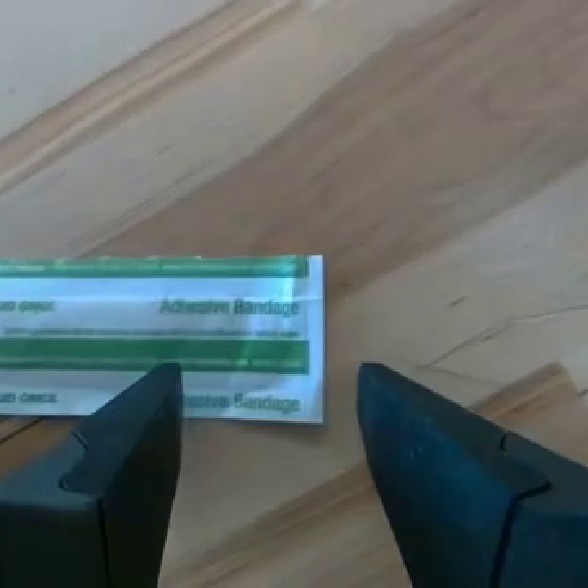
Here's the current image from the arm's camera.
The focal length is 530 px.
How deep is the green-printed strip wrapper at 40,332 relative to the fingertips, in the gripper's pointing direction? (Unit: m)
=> 0.012 m
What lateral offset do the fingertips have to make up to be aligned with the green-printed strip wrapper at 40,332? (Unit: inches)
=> Left 2.1 in
